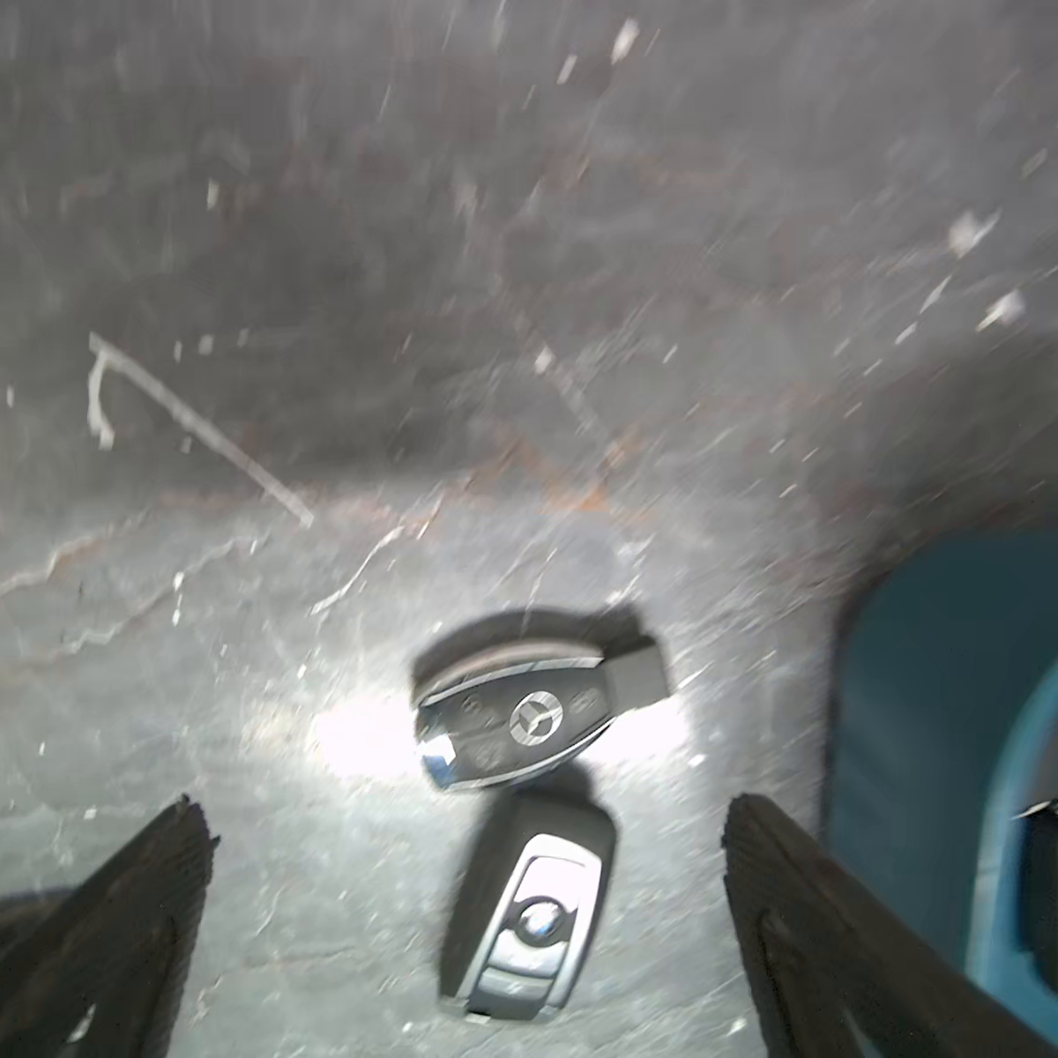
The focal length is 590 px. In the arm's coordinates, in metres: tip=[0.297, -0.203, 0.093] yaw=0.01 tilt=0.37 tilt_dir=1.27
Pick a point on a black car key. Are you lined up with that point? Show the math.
Black car key: pixel (512, 711)
Going straight down, the gripper lands at: (436, 669)
Error right in the picture ≈ 0.020 m
Error up in the picture ≈ -0.010 m
Picture right, in the arm's axes = (cos(yaw), sin(yaw)) = (cos(0.01), sin(0.01)) = (1.000, 0.010)
Picture up, in the arm's axes = (-sin(yaw), cos(yaw)) = (-0.010, 1.000)
Move = error right * picture right + error up * picture up = 0.020 * (1.000, 0.010) + (-0.010) * (-0.010, 1.000) = (0.020, -0.010) m
Goal = tip + move = (0.297, -0.203) + (0.020, -0.010) = (0.317, -0.213) m
Distance to move = sqrt(0.020^2 + (-0.010)^2) = 0.022 m
Lined up (within 0.02 m)? 0.022 >= 0.02, so no
